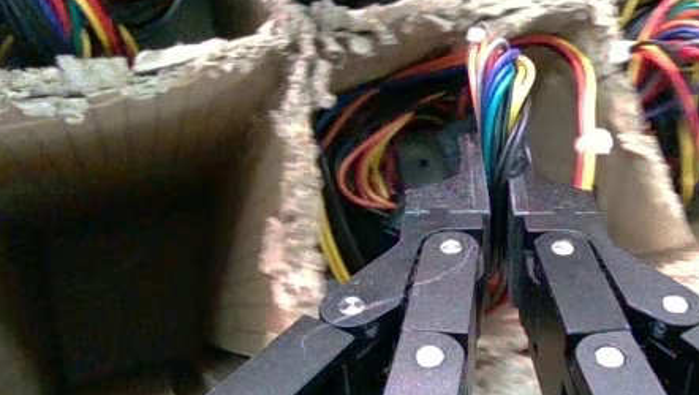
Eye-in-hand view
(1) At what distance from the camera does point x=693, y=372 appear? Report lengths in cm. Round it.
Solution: 9 cm
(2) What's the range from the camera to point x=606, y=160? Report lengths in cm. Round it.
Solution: 20 cm
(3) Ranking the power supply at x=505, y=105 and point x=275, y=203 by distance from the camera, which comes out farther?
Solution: Point x=275, y=203
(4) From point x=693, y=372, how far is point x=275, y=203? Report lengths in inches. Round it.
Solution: 4 in
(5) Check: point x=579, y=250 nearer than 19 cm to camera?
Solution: Yes
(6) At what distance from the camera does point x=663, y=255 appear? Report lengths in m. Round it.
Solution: 0.19 m
